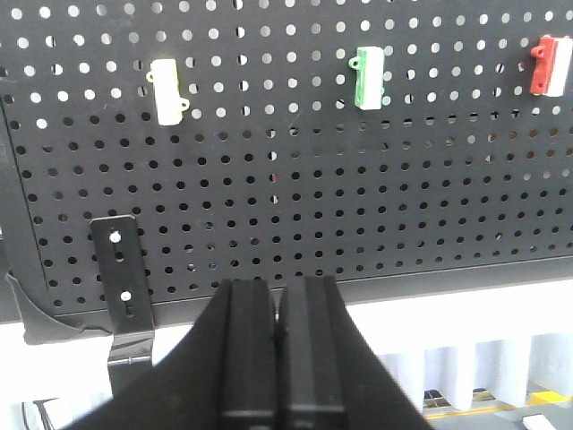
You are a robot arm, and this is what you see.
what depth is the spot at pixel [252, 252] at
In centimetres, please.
32.8 centimeters
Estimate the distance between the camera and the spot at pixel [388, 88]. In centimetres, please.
29.9 centimeters
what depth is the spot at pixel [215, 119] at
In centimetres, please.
29.2 centimeters
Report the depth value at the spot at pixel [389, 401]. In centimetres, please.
7.0 centimeters
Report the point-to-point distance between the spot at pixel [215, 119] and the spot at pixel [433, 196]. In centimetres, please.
17.0 centimeters
